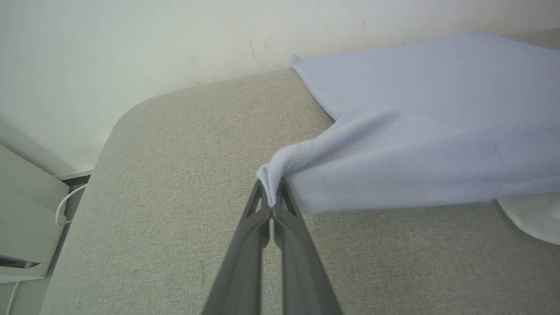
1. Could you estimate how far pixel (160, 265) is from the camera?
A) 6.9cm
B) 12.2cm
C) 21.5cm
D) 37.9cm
C
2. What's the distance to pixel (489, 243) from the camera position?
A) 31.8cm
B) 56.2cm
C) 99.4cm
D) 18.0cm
D
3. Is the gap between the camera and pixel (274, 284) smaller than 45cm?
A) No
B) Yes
B
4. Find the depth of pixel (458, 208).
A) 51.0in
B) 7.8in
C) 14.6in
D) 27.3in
B
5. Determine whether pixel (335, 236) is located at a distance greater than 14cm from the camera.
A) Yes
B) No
A
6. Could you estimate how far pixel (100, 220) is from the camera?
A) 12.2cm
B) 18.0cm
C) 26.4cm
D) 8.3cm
C
